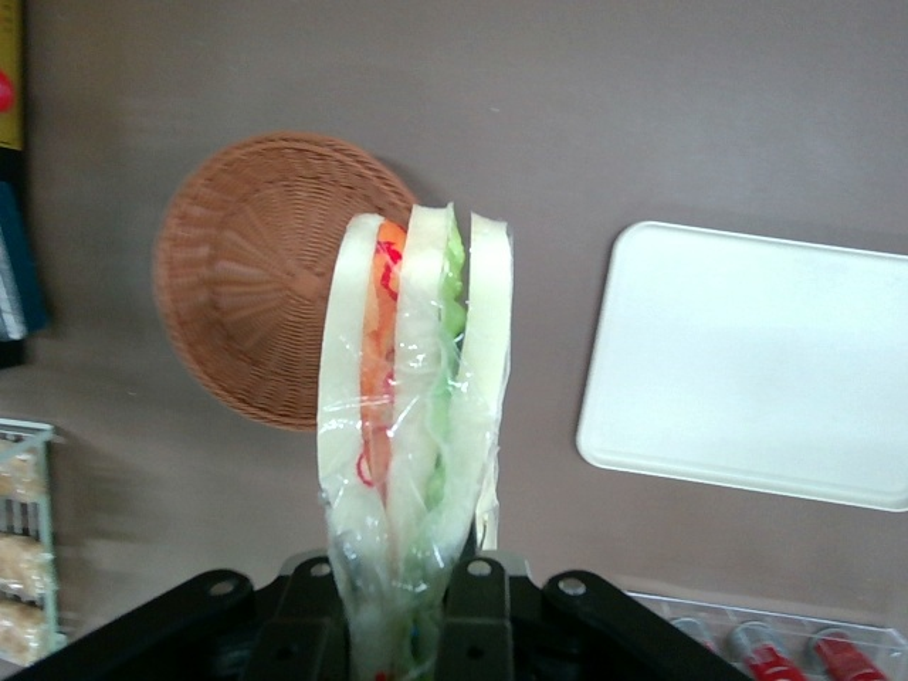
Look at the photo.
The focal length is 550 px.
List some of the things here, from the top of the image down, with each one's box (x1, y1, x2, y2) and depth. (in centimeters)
- brown wicker basket: [155, 132, 416, 430]; 57.8 cm
- white rectangular tray: [577, 223, 908, 511]; 57.2 cm
- wrapped bread: [0, 440, 47, 501]; 63.0 cm
- clear plastic container: [631, 593, 908, 681]; 62.8 cm

